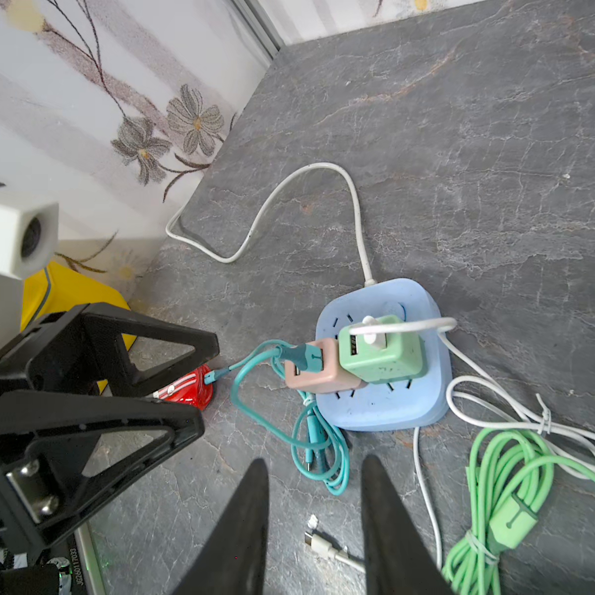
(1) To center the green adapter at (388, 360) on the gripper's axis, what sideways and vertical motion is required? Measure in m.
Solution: The alignment correction needed for the green adapter at (388, 360) in the gripper's own frame is 0.044m to the right and 0.029m down.
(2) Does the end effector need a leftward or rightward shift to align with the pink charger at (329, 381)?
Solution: Going by the photo, right.
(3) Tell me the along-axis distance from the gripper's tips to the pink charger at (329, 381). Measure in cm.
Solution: 9.8cm along the approach axis.
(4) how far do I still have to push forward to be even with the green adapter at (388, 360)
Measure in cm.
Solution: 8.8cm ahead.
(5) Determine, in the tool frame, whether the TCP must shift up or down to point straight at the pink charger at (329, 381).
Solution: To aim directly at the pink charger at (329, 381), the end effector must shift, in its own frame, down.
